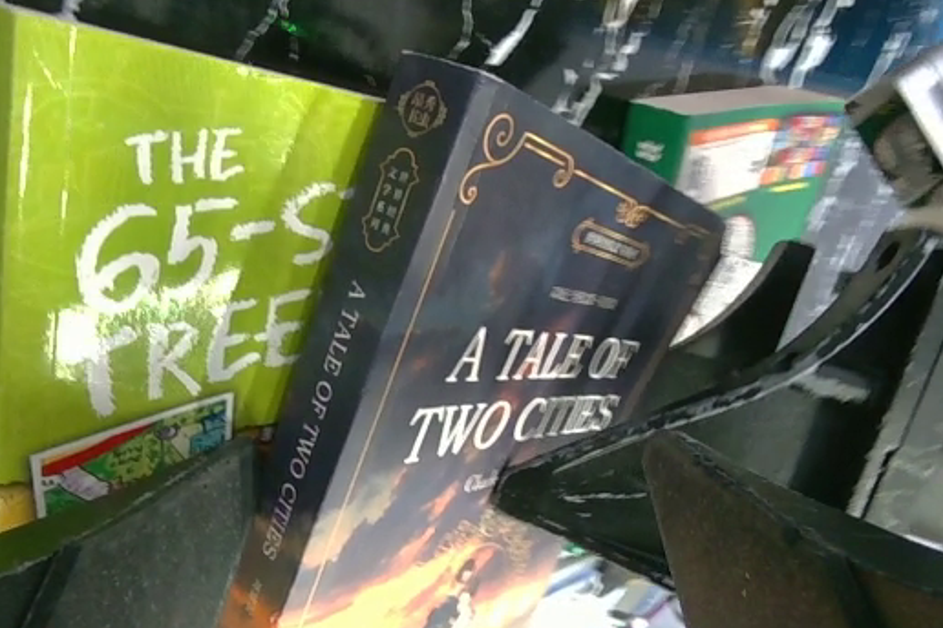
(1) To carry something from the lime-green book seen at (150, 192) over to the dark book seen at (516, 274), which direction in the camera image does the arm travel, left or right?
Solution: right
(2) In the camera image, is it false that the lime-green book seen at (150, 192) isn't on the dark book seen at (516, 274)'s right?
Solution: no
